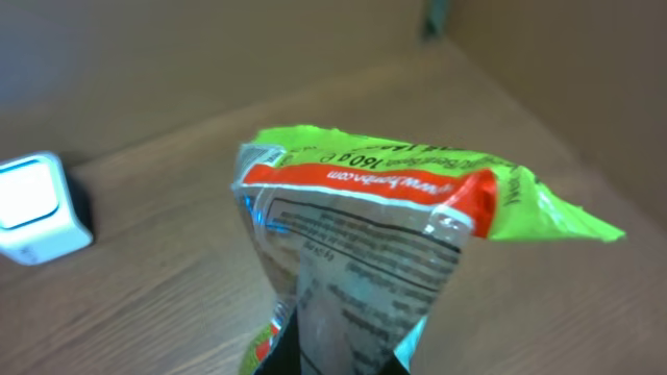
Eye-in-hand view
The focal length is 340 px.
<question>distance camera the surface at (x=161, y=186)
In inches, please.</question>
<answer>Looks like 21.3 in.</answer>
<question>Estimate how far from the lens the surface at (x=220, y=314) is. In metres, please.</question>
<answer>About 0.435 m from the camera.</answer>
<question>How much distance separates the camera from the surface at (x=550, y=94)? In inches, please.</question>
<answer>Around 22.2 in.</answer>
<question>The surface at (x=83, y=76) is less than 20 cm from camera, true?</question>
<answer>no</answer>
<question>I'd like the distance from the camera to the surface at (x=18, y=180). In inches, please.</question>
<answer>Roughly 17.7 in from the viewpoint.</answer>
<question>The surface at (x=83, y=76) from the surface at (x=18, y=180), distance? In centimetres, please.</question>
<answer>~16.5 cm</answer>
